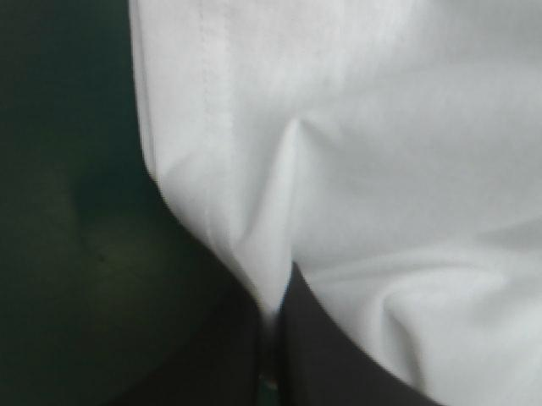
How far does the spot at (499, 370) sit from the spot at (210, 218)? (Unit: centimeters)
9.7cm.
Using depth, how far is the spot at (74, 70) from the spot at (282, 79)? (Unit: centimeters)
5.1cm.
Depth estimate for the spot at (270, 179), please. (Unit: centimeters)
11.1cm.
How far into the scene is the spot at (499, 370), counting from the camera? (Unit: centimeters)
12.5cm.
